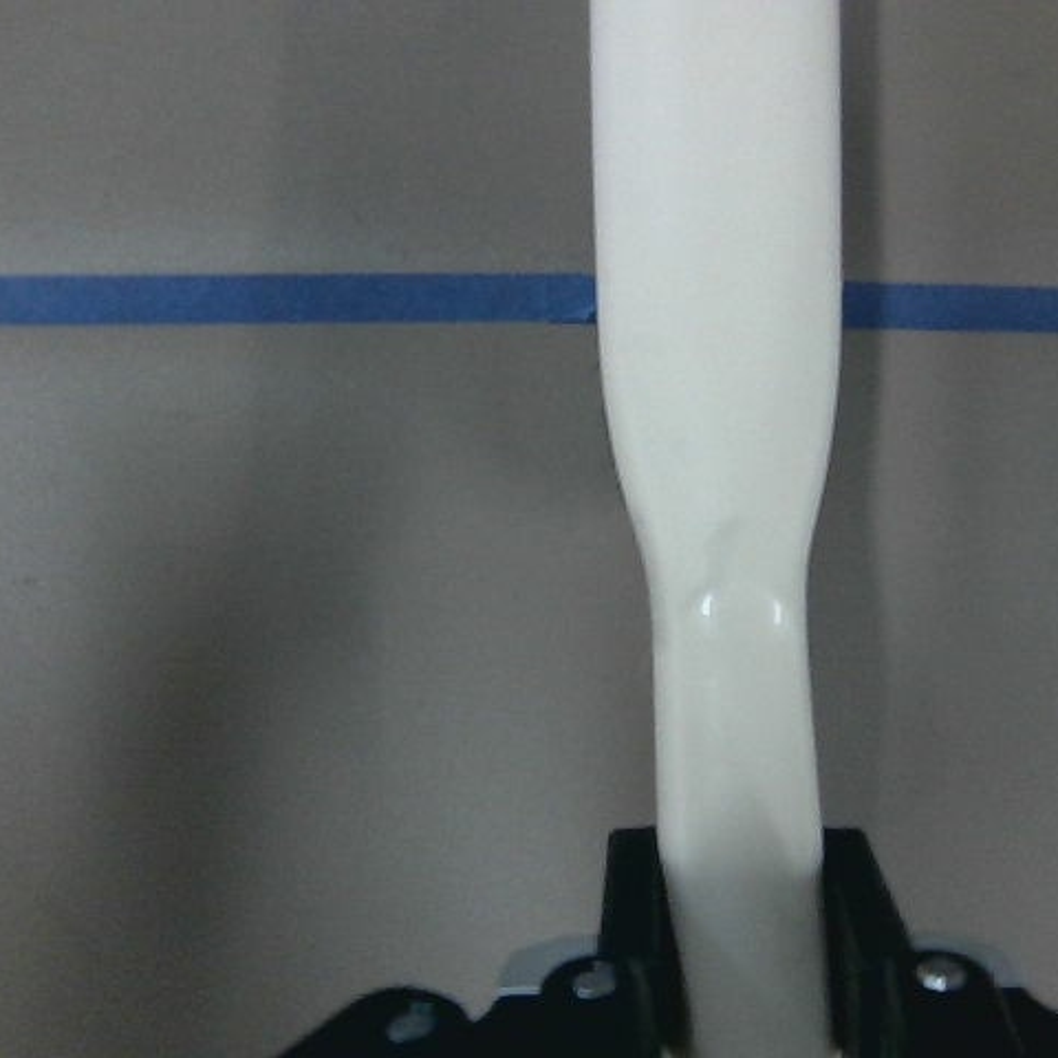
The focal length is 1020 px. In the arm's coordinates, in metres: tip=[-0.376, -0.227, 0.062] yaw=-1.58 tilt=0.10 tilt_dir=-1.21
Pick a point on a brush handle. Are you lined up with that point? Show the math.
Brush handle: at (717, 93)
Going straight down, the gripper lands at: (735, 899)
Error right in the image ≈ -0.001 m
Error up in the image ≈ 0.121 m
Image right, in the arm's axes = (cos(yaw), sin(yaw)) = (cos(-1.58), sin(-1.58)) = (-0.009, -1.000)
Image up, in the arm's axes = (-sin(yaw), cos(yaw)) = (1.000, -0.009)
Move = error right * image right + error up * image up = -0.001 * (-0.009, -1.000) + 0.121 * (1.000, -0.009) = (0.121, 0.000) m
Target = tip + move = (-0.376, -0.227) + (0.121, 0.000) = (-0.255, -0.227) m
Distance to move = sqrt(0.121^2 + 0.000^2) = 0.121 m
Lined up (within 0.02 m)? 0.121 >= 0.02, so no
